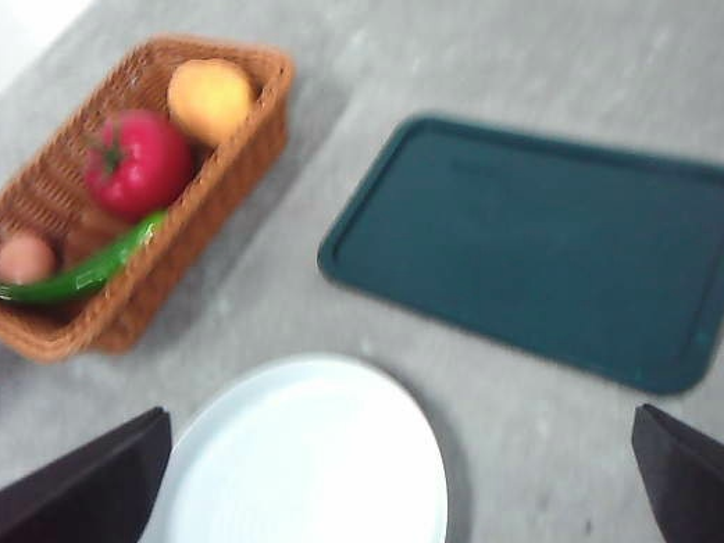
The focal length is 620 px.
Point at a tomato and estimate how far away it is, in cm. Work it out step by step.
Pixel: (138, 170)
Edge pixels: (98, 202), (174, 127)
Apparent size = √((174 - 98)² + (202 - 127)²) = 107 px
Physical size ≈ 8.3 cm
Depth = focal length × physical size / apparent size = 620 × 8.3 / 107 = 48.1 cm
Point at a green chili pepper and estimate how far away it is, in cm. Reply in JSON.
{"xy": [92, 274], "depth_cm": 47.0}
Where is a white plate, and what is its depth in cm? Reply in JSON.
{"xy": [302, 500], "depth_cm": 36.4}
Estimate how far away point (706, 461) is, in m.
0.10
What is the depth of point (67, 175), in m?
0.54
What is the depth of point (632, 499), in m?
0.32
